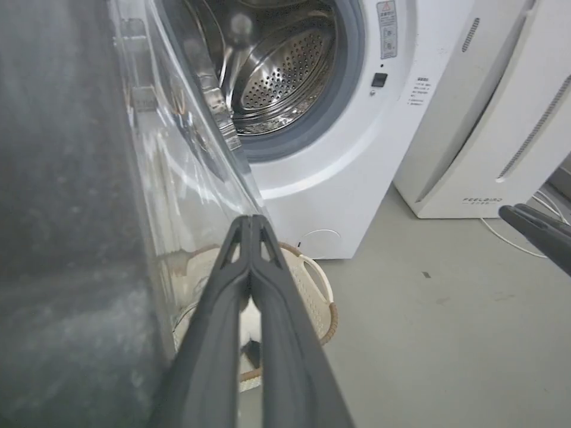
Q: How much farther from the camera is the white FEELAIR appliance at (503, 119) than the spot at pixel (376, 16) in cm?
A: 33.2
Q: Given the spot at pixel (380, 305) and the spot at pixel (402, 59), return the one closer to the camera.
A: spot at pixel (402, 59)
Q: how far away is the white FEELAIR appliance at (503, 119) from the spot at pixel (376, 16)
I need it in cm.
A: 53.2
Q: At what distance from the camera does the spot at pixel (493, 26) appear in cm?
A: 69.1
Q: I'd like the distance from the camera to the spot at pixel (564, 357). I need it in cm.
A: 71.8
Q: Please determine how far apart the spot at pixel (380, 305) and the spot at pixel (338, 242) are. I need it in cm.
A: 18.8
